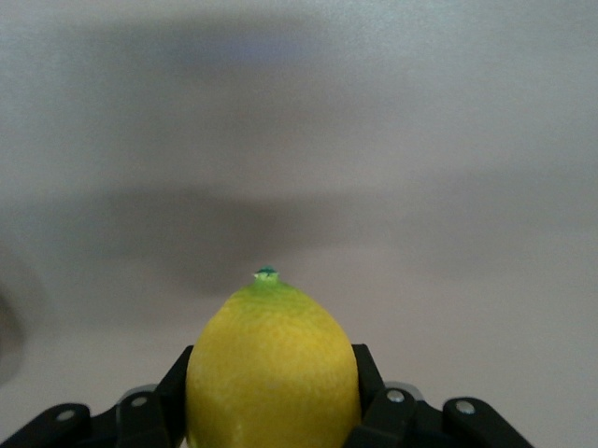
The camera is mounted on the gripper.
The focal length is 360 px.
I want to know how far the lemon is from the camera. Give it in mm. Leave out the unit.
104
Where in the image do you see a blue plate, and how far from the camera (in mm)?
not in the image
